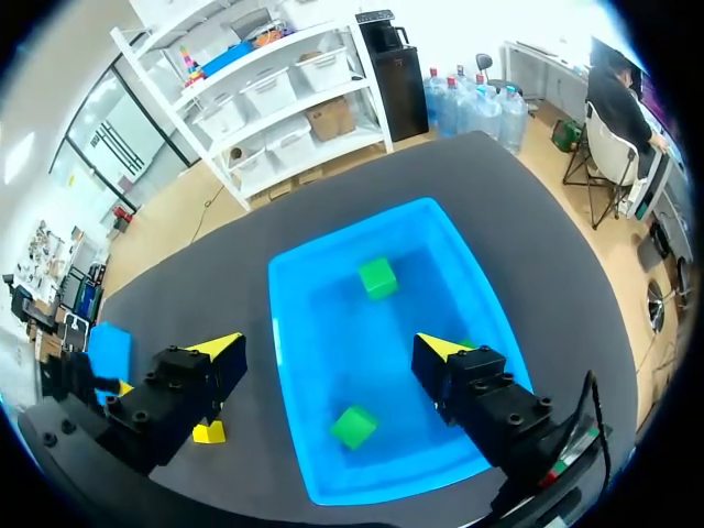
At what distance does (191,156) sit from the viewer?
2.61 meters

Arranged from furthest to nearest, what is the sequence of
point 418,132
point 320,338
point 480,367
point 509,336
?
point 418,132, point 320,338, point 509,336, point 480,367

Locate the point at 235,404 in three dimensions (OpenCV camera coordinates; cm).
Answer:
(-12.6, 18.1, 22.4)

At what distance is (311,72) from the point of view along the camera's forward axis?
94.6 centimetres

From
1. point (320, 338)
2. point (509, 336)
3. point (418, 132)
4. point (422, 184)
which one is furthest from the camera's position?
point (418, 132)

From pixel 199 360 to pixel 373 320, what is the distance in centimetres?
18.2

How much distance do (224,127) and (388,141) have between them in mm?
1040

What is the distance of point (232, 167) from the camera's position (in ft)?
4.27

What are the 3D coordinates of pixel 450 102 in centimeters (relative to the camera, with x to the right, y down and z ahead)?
(67.2, -93.0, 105.2)

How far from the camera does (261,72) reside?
1171 millimetres

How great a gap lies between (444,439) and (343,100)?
158.3cm

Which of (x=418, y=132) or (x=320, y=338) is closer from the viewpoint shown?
(x=320, y=338)

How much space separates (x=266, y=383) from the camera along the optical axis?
0.751 feet

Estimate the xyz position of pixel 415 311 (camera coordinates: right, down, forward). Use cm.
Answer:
(7.5, 5.3, 21.5)

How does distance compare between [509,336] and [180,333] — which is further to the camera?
[180,333]

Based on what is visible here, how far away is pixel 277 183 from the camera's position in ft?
5.20

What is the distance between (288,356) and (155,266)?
0.49 m

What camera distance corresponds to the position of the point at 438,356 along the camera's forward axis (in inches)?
3.12

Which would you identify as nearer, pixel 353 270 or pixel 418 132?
pixel 353 270

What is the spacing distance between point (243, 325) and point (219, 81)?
175.5 cm

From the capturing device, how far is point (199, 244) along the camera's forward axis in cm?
40.5

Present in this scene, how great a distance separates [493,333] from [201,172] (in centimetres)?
310.3

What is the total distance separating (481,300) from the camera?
0.15m
